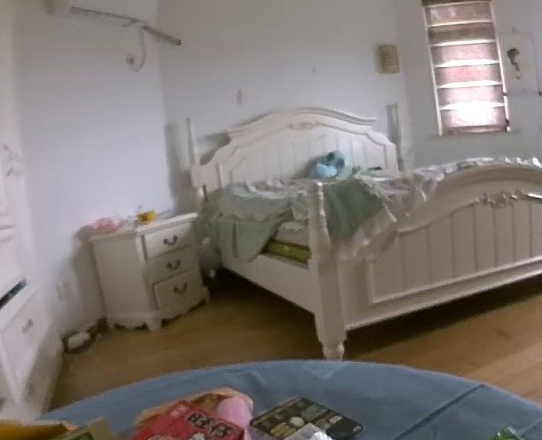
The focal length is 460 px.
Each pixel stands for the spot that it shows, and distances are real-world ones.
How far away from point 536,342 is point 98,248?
7.689 ft

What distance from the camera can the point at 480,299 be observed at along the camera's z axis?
218.2cm

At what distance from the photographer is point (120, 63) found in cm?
303.2

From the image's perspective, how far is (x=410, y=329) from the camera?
1.925 m

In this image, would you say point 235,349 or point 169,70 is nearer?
point 235,349

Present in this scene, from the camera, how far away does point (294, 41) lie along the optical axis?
3.737 m

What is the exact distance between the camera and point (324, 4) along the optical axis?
382.0 cm

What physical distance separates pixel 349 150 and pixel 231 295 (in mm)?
1596

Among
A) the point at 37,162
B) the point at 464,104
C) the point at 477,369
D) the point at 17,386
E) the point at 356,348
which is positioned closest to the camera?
the point at 17,386

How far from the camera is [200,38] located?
3482 millimetres

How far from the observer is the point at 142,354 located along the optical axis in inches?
85.70

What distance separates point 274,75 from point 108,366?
259.8cm

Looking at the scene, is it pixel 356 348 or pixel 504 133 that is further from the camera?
pixel 504 133

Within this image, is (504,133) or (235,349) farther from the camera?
(504,133)

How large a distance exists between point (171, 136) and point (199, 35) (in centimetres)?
87.2

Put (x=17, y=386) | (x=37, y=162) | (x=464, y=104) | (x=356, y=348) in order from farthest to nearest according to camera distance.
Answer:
(x=464, y=104) > (x=37, y=162) > (x=356, y=348) > (x=17, y=386)

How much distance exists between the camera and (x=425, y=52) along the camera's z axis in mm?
3931

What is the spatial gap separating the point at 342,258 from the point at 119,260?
4.858ft

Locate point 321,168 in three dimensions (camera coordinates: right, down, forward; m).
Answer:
(0.379, -0.402, 3.501)

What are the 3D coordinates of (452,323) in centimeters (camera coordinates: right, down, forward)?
(81.7, 45.2, 191.8)

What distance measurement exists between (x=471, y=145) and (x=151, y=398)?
4.080 metres

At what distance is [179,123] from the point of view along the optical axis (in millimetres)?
3417

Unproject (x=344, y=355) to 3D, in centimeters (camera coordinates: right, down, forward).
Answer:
(29.1, 53.9, 176.8)
